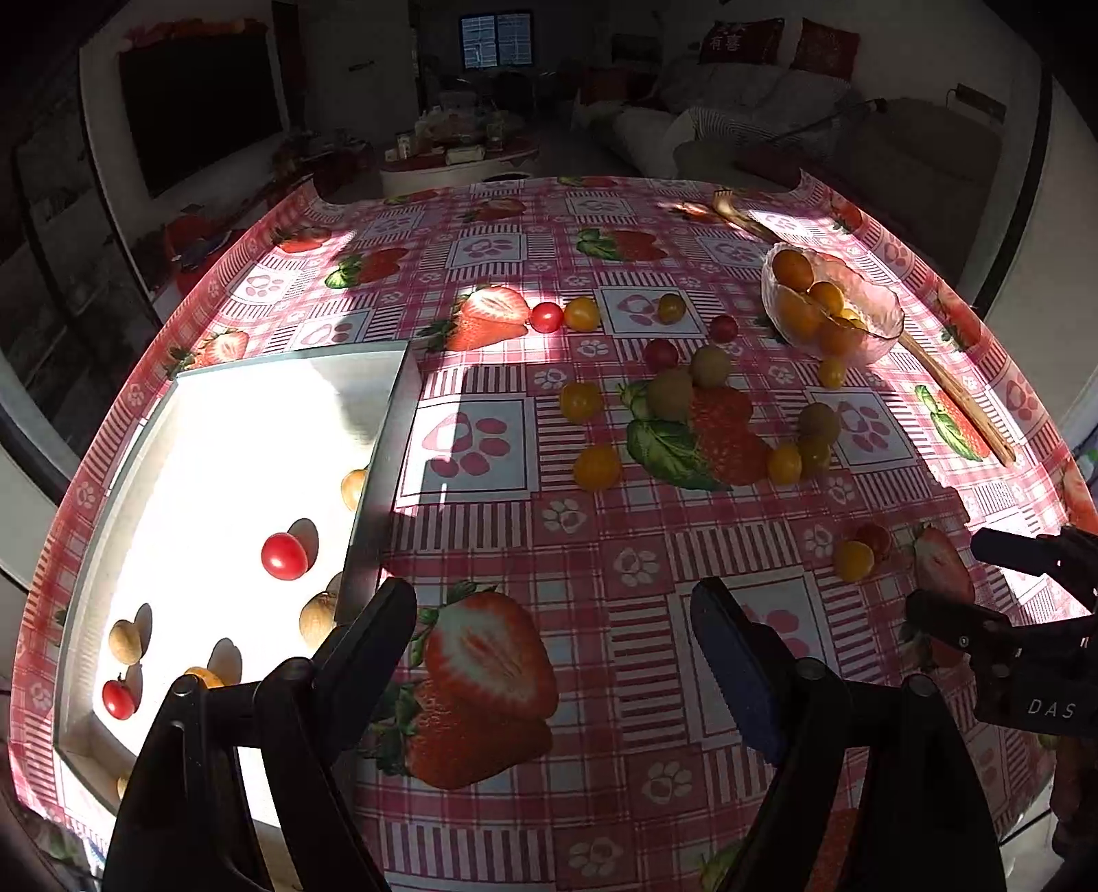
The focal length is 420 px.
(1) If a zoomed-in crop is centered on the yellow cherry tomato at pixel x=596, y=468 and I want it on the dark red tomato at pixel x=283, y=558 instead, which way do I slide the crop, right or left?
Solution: left
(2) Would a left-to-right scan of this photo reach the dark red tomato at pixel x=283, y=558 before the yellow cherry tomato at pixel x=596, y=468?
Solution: yes
